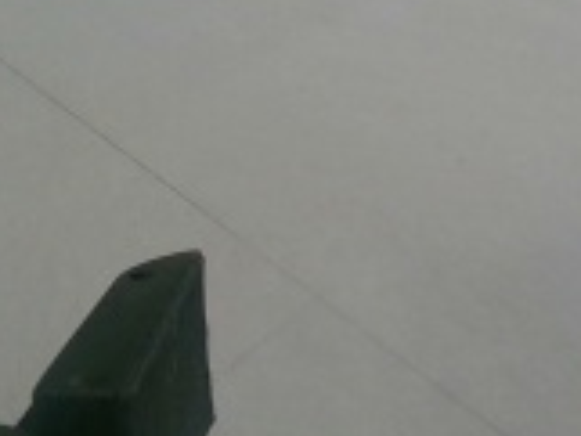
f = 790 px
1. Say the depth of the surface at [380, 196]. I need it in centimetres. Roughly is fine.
21 centimetres.
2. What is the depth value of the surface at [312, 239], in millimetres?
198 millimetres.
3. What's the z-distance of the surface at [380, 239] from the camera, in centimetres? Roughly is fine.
20 centimetres.
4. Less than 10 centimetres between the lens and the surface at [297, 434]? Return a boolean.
False
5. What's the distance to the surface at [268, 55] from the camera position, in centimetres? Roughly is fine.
26 centimetres.
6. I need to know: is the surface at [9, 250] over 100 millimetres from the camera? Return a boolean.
True
